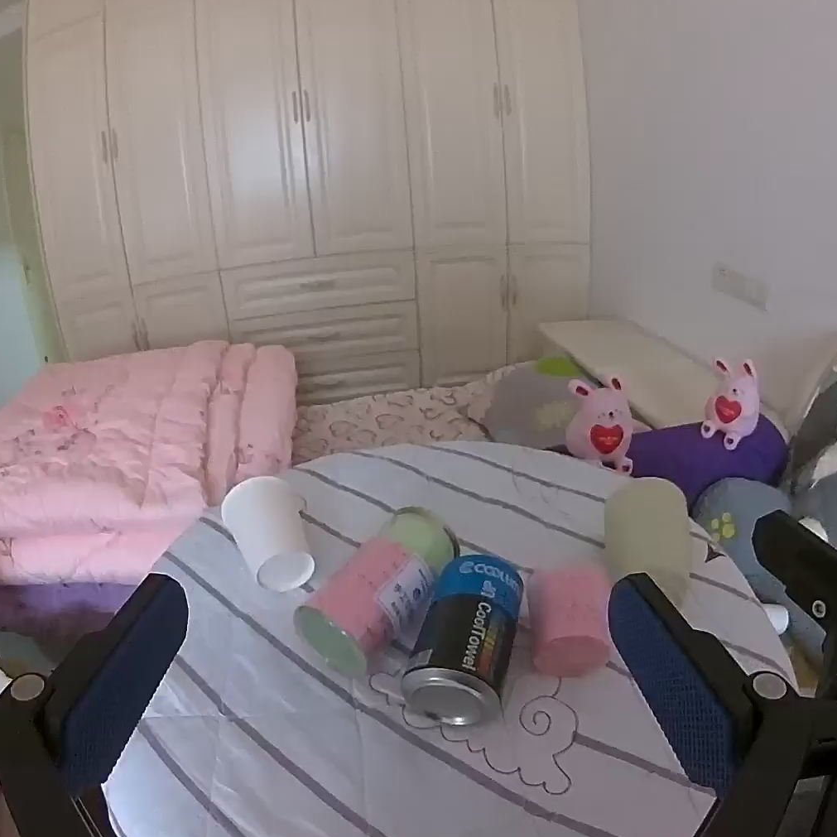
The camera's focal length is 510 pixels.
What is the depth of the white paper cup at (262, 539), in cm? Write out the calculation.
True span ~ 6.1 cm
Endpoints: (240, 552), (302, 517)
Apparent span = sqrt((302 - 240)**2 + (552 - 517)**2) = 71 px
Depth = focal length * true span / apparent span = 510 * 6.1 / 71 = 43.8 cm
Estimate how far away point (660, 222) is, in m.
1.492
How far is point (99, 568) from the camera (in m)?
0.840
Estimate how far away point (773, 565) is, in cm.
11.4
